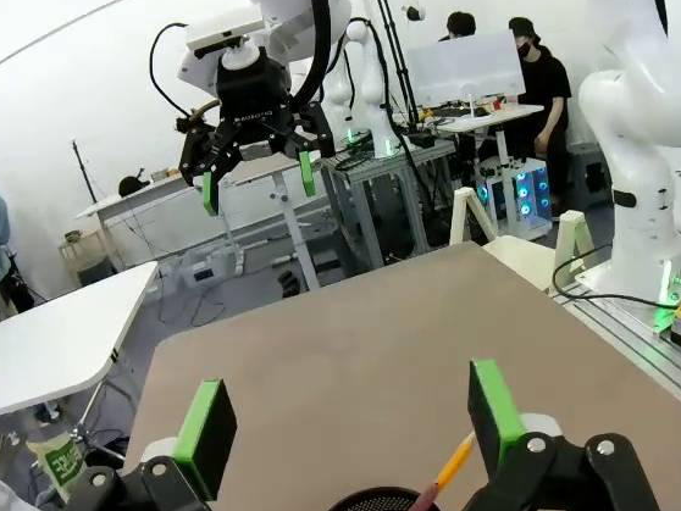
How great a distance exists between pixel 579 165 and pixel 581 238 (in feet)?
7.204

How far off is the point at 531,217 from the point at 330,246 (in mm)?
1355

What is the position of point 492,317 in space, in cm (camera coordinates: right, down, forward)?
(20.3, 8.3, 56.5)

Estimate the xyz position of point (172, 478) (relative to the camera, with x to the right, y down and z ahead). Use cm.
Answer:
(-4.1, 5.4, 9.3)

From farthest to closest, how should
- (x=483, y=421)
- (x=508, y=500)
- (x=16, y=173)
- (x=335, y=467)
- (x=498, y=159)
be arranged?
1. (x=16, y=173)
2. (x=498, y=159)
3. (x=335, y=467)
4. (x=483, y=421)
5. (x=508, y=500)

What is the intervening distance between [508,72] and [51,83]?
3648mm

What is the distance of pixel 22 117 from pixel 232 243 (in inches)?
92.48

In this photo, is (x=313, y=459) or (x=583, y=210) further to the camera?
(x=583, y=210)

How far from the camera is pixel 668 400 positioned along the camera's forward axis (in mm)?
339

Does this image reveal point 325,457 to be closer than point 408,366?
Yes

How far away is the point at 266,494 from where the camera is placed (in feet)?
1.294

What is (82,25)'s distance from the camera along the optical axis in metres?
3.008

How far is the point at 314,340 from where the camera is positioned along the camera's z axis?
0.633m

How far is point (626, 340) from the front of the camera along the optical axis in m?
0.605

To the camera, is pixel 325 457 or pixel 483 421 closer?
pixel 483 421

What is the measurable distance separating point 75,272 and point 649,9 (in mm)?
4092

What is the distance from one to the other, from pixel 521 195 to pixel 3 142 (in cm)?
440.2

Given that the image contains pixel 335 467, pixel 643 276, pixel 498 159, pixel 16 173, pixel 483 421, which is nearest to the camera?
pixel 483 421

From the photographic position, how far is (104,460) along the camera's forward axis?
5.340 feet

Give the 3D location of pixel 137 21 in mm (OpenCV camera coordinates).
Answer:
(-1720, -1981, 3111)

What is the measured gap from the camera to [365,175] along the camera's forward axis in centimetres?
228.3

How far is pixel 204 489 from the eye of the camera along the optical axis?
10.7cm

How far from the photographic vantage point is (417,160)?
2311 millimetres
